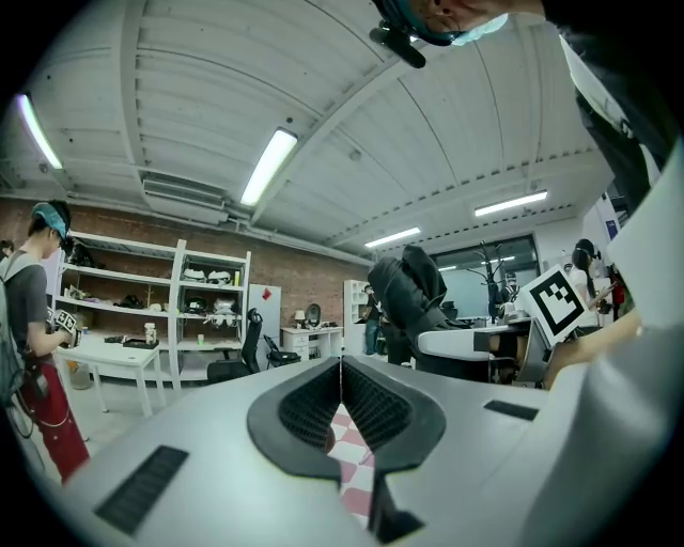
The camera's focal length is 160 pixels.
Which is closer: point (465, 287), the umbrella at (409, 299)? umbrella at (409, 299)
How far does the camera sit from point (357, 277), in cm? 489.1
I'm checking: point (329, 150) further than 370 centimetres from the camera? no
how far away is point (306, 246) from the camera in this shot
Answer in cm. 341.5
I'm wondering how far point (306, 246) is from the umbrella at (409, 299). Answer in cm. 338.5
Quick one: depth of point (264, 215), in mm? 2776
